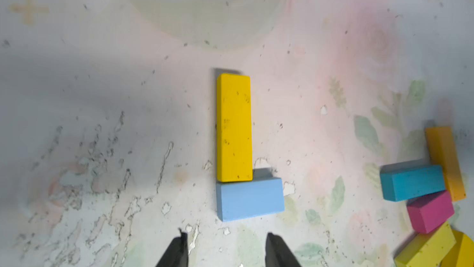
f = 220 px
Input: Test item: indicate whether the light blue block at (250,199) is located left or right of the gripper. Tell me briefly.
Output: My answer: right.
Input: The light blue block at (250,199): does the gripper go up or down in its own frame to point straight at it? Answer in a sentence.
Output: Move down.
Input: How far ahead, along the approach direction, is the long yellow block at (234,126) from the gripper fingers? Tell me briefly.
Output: 103 millimetres ahead.
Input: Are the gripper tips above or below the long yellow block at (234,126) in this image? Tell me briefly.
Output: In the image, the gripper tips are below the long yellow block at (234,126).
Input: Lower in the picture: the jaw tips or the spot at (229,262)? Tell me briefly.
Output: The spot at (229,262) is lower in the picture.
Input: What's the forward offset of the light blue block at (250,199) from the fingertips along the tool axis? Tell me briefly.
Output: Approx. 72 millimetres.
